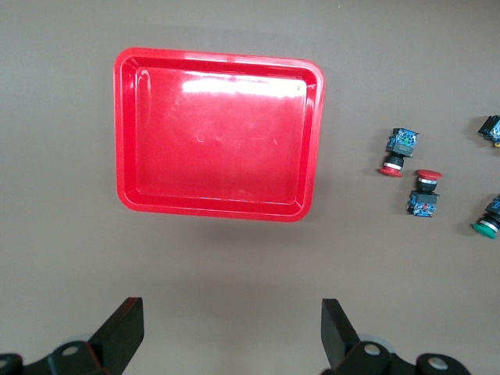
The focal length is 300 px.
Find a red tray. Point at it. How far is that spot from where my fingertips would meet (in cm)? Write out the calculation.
Where the fingertips would meet: at (233, 305), depth ≈ 16.4 cm
Red tray: at (218, 133), depth ≈ 51.7 cm
Forward = object depth - fingertip depth = 51.7 - 16.4 = 35.3 cm
Right of the fingertips ≈ -4.8 cm
Down from the fingertips ≈ -16.1 cm
Total distance = √(forward² + right² + down²) = √(35.3² + (-4.8)² + (-16.1)²) = 39.1 cm
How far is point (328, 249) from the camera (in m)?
0.565
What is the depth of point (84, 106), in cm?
51.1
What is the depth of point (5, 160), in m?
0.532
